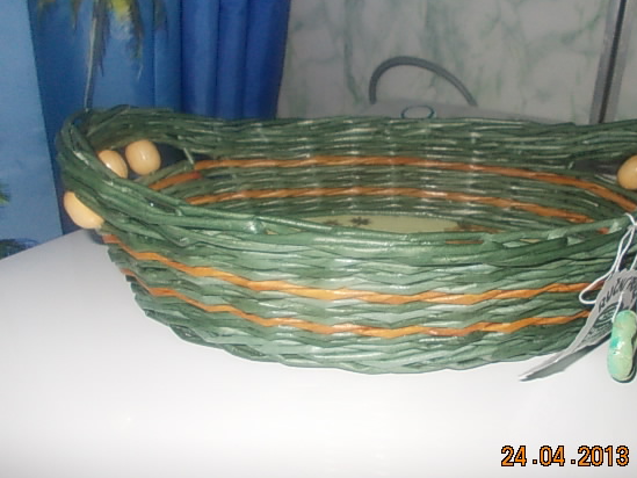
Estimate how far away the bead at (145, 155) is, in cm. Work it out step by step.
Endpoints: (124, 157), (161, 157)
Real span ~ 2.1 cm
Apparent span = 161 - 124 = 37 px
Focal length ~ 600 px
Distance = focal length * real span / apparent span = 600 * 2.1 / 37 = 34.1 cm
